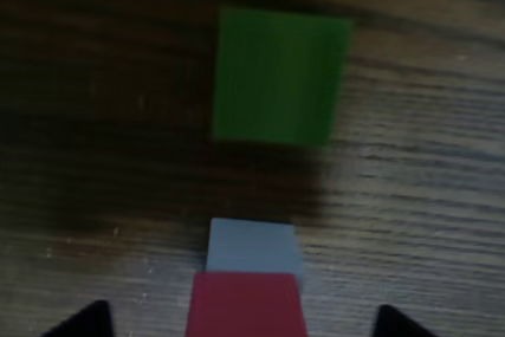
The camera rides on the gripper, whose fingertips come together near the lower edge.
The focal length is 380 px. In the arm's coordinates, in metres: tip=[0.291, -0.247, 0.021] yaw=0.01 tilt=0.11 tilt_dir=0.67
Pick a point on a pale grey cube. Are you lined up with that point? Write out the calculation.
Pale grey cube: pixel (252, 246)
Going straight down, the gripper lands at: (236, 252)
Error right in the image ≈ 0.004 m
Error up in the image ≈ 0.012 m
Image right, in the arm's axes = (cos(yaw), sin(yaw)) = (cos(0.01), sin(0.01)) = (1.000, 0.010)
Image up, in the arm's axes = (-sin(yaw), cos(yaw)) = (-0.010, 1.000)
Move = error right × image right + error up × image up = 0.004 × (1.000, 0.010) + 0.012 × (-0.010, 1.000) = (0.004, 0.012) m
Target = tip + move = (0.291, -0.247) + (0.004, 0.012) = (0.295, -0.235) m
Distance to move = √(0.004² + 0.012²) = 0.013 m
Lined up (within 0.02 m)? 0.013 < 0.02, so yes
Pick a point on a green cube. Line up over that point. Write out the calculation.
Green cube: pixel (280, 77)
Going straight down, the gripper lands at: (236, 252)
Error right in the image ≈ 0.010 m
Error up in the image ≈ 0.060 m
Image right, in the arm's axes = (cos(yaw), sin(yaw)) = (cos(0.01), sin(0.01)) = (1.000, 0.010)
Image up, in the arm's axes = (-sin(yaw), cos(yaw)) = (-0.010, 1.000)
Move = error right × image right + error up × image up = 0.010 × (1.000, 0.010) + 0.060 × (-0.010, 1.000) = (0.009, 0.060) m
Target = tip + move = (0.291, -0.247) + (0.009, 0.060) = (0.300, -0.187) m
Distance to move = √(0.009² + 0.060²) = 0.061 m
Lined up before the move (within 0.02 m)? 0.061 ≥ 0.02, so no
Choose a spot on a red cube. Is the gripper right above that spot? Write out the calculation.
Red cube: pixel (246, 334)
Going straight down, the gripper lands at: (236, 252)
Error right in the image ≈ 0.001 m
Error up in the image ≈ 0.012 m, after correcting for the viewing angle (in raw pixels, the point is below the landing spot)
Image right, in the arm's axes = (cos(yaw), sin(yaw)) = (cos(0.01), sin(0.01)) = (1.000, 0.010)
Image up, in the arm's axes = (-sin(yaw), cos(yaw)) = (-0.010, 1.000)
Move = error right × image right + error up × image up = 0.001 × (1.000, 0.010) + 0.012 × (-0.010, 1.000) = (0.001, 0.012) m
Target = tip + move = (0.291, -0.247) + (0.001, 0.012) = (0.292, -0.235) m
Distance to move = √(0.001² + 0.012²) = 0.012 m
Lined up (within 0.02 m)? 0.012 < 0.02, so yes
